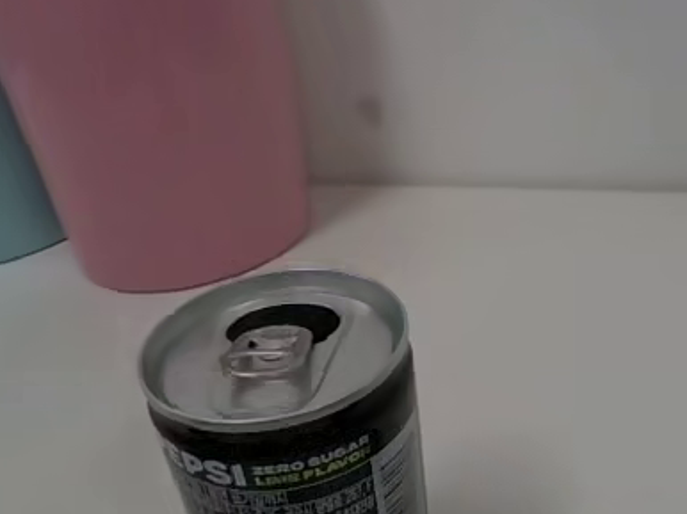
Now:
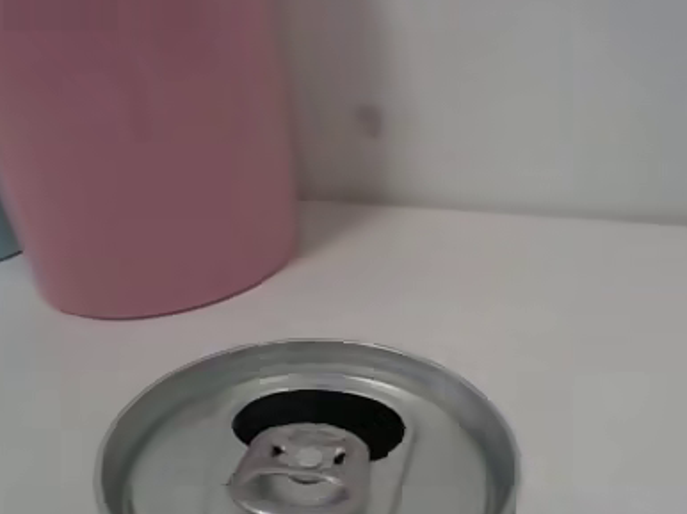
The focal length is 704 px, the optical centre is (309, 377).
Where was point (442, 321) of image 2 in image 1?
[436, 281]
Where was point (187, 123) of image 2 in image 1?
[209, 117]
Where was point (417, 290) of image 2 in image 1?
[415, 257]
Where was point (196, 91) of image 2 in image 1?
[215, 88]
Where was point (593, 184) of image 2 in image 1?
[573, 157]
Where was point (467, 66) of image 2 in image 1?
[455, 57]
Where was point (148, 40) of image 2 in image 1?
[173, 46]
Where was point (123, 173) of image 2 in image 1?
[154, 162]
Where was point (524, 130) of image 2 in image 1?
[508, 112]
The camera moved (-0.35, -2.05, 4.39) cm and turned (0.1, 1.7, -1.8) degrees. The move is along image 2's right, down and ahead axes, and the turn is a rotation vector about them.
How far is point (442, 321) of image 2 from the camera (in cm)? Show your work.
Match in image 1: (436, 281)
Lens distortion: small
With the camera's turn undone = (436, 281) rotated by (-0.1, -1.7, 1.8) degrees = (417, 286)
Parallax in y = 286 − 321 = -35 px
Pixels from centre = 286 − 377 = -91 px
Depth = (focal length × move down − pixels from centre × move ahead) ÷ parallax = (704 × (-2.05) − (-91) × 4.39) ÷ (-35) = (-1443.2 − (-399.49)) ÷ (-35) = -1043.71 ÷ (-35) = 29.8 cm
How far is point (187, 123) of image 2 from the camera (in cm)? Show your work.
Match in image 1: (209, 117)
Lens distortion: small
With the camera's turn undone = (209, 117) rotated by (-0.1, -1.7, 1.8) degrees = (196, 114)
Parallax in x = 196 − 187 = 9 px, too small to triangulate
Depth by eye ≈ 29.6 cm
